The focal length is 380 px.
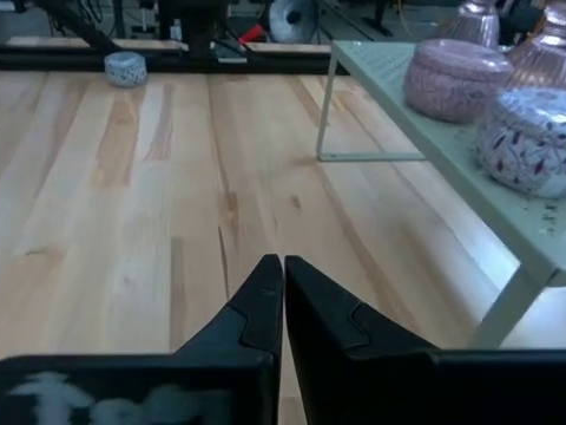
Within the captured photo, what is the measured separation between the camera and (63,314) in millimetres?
266

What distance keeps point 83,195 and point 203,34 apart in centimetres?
38.8

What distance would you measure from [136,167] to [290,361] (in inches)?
10.82

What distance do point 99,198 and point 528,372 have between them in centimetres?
39.1

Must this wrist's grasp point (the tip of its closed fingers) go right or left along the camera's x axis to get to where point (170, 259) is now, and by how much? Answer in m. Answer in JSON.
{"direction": "left", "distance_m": 0.098}

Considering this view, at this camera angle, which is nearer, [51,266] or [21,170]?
[51,266]

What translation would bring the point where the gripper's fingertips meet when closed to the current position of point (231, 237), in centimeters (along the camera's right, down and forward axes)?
(-5.0, 0.5, 24.0)

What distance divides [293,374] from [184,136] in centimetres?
33.3

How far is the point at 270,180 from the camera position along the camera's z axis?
0.428 m

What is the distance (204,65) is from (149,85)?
108 millimetres

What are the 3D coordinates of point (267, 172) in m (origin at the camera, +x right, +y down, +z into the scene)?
(-0.019, -0.045, 0.438)

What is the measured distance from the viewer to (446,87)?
0.824 ft

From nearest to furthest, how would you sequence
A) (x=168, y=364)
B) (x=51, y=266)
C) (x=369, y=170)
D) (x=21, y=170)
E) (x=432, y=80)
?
(x=168, y=364) < (x=432, y=80) < (x=51, y=266) < (x=21, y=170) < (x=369, y=170)

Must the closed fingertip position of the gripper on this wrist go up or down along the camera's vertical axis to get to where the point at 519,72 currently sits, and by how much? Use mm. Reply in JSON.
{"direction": "up", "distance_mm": 114}

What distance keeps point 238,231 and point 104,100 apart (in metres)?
0.331

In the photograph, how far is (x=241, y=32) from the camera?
67.3cm

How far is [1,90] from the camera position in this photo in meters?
0.525

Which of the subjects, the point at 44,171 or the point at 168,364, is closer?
the point at 168,364

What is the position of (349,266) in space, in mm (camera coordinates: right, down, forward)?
(58, 47, 342)

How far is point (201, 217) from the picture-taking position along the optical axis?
0.365 m

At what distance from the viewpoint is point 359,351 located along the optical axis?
0.060 m

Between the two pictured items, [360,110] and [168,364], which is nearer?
[168,364]

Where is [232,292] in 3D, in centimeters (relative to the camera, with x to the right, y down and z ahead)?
(-4.0, 6.3, 30.3)

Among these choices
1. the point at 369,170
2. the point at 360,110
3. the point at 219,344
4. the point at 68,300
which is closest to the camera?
the point at 219,344

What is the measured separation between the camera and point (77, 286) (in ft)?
0.940

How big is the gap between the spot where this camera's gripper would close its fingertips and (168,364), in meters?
0.077

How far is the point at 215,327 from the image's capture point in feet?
0.215
